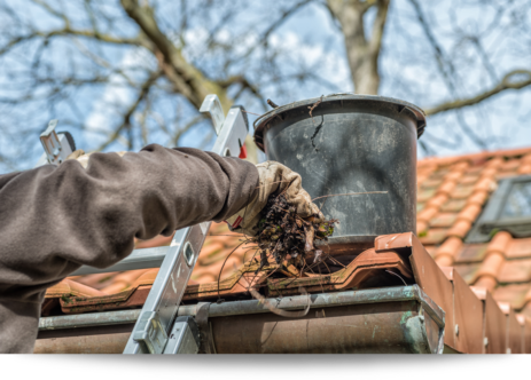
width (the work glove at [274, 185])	0.4 feet
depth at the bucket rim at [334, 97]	4.9 feet
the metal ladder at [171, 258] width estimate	1.1 feet
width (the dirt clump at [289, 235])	0.4 feet
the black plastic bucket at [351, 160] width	1.2 feet
